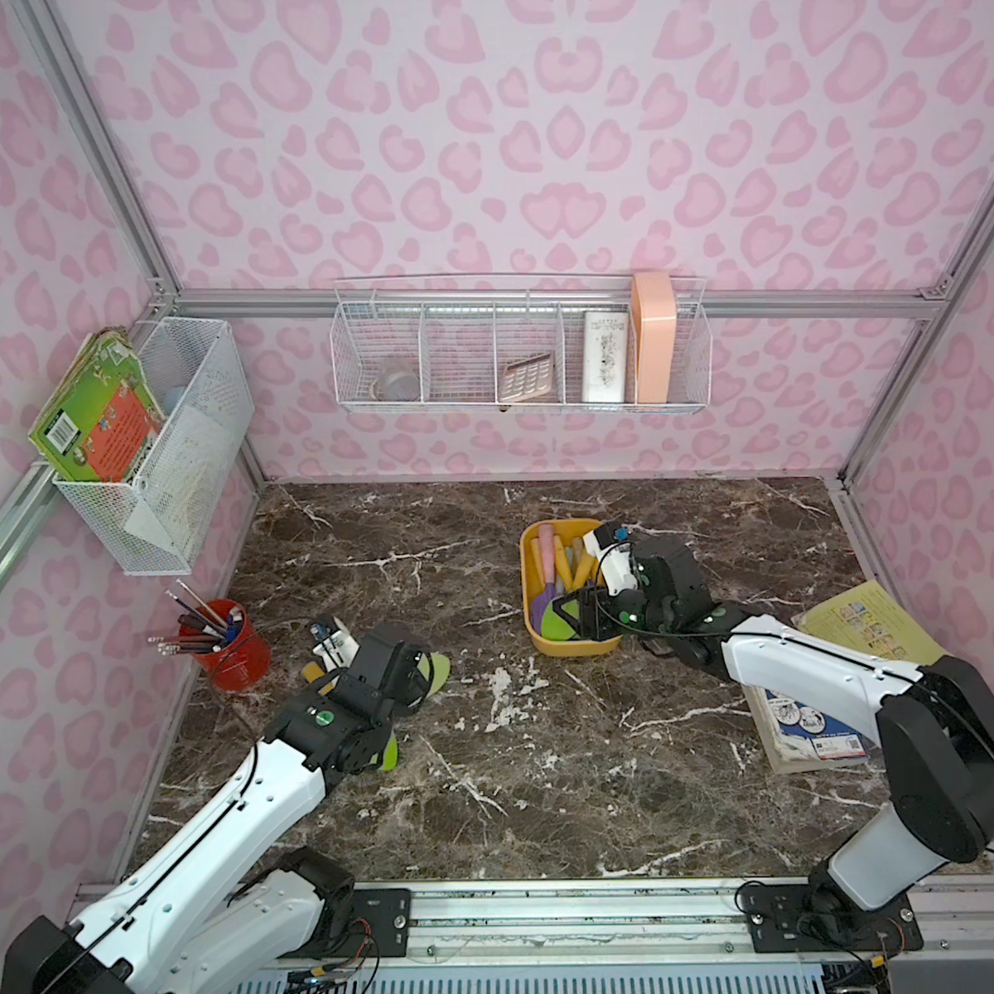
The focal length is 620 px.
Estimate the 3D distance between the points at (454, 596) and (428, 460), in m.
0.324
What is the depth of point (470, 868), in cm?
79.5
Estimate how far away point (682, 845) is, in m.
0.807
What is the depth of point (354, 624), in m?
1.025
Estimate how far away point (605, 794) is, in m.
0.849
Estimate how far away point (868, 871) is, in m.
0.602
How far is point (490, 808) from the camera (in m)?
0.838
